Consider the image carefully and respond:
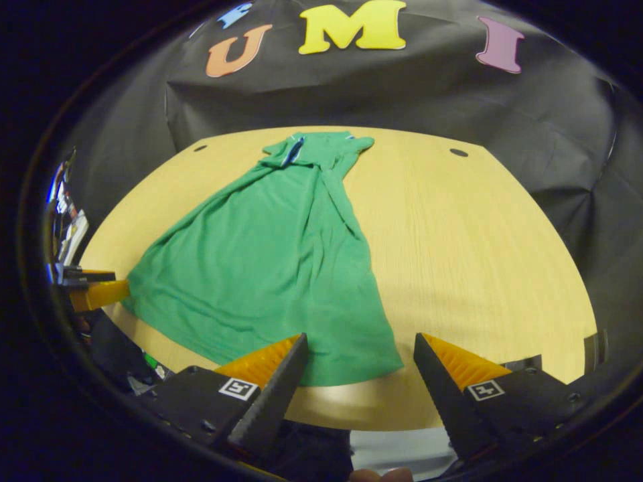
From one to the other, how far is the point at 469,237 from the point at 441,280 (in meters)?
0.096

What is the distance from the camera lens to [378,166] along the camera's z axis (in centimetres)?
38.4

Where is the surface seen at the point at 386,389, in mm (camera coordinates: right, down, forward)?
(46, 141, 132)

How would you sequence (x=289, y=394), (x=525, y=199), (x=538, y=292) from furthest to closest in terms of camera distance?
(x=525, y=199) > (x=538, y=292) > (x=289, y=394)

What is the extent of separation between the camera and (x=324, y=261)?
9.26 inches

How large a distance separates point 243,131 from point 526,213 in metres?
0.996

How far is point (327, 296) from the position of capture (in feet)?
0.672

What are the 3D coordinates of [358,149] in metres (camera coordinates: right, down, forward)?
(0.071, -0.226, 0.423)

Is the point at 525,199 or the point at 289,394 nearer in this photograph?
the point at 289,394

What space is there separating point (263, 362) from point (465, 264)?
0.236 metres

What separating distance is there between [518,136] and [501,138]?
0.218ft

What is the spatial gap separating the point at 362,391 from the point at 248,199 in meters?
0.330

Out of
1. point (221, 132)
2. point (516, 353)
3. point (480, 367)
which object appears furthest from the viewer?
point (221, 132)

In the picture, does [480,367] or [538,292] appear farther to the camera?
[538,292]

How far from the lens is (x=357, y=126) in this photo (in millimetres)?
628

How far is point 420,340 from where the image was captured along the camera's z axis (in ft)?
0.405

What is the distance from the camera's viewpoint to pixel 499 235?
234 mm

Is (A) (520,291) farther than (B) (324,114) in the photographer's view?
No

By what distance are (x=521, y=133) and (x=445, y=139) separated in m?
0.281

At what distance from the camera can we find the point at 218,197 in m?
0.326

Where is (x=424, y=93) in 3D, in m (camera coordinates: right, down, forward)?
(0.279, -0.524, 0.449)

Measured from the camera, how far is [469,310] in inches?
6.65

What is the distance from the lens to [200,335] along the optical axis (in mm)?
178
